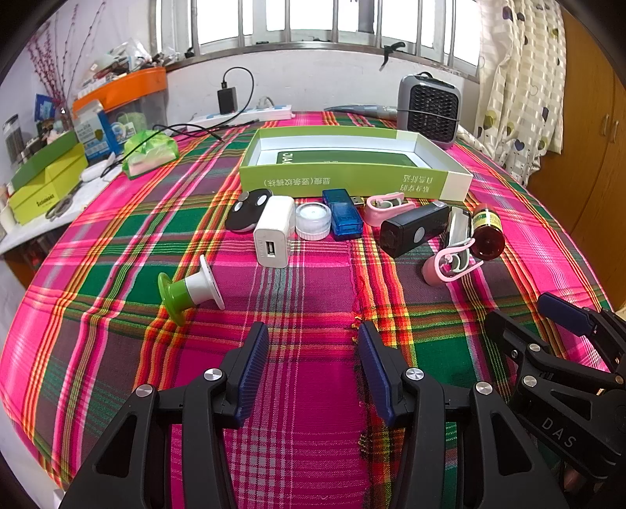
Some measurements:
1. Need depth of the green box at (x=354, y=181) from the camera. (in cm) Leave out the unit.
20.7
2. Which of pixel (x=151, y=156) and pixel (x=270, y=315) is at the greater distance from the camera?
pixel (x=151, y=156)
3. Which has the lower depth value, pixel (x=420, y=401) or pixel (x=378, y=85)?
pixel (x=420, y=401)
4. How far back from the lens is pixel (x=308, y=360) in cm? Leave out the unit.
11.5
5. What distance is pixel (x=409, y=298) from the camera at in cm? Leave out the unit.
14.1
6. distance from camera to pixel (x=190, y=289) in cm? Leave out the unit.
11.7
